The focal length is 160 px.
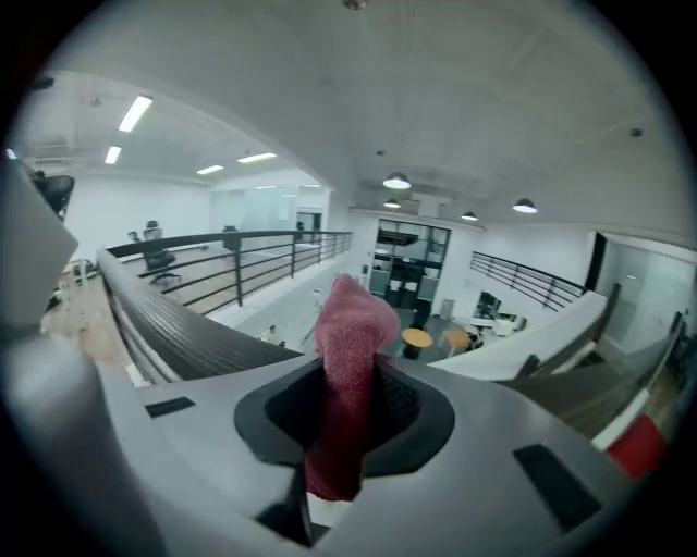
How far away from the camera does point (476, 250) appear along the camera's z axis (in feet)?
22.222

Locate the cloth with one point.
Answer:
(355, 317)

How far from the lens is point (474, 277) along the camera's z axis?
263.28 inches

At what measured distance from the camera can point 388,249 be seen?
832.9 cm

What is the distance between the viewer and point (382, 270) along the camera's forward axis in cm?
864.1

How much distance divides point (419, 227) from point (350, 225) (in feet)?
11.569

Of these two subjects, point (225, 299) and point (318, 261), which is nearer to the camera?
point (225, 299)

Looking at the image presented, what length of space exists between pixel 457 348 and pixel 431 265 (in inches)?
172.50

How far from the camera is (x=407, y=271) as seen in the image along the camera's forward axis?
8365mm

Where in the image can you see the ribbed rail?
(164, 317)

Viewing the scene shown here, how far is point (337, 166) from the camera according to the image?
3952 millimetres

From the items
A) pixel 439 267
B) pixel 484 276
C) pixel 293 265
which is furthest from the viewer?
pixel 439 267

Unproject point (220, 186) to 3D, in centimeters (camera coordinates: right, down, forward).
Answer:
(-549.2, -378.3, 545.6)

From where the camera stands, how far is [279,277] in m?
2.954

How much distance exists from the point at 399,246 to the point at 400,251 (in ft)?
0.942

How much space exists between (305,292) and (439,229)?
24.261 ft

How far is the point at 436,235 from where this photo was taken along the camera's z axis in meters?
7.647

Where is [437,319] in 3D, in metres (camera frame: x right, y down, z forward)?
(4.732, 2.388, 8.095)

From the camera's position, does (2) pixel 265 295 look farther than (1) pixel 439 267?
No
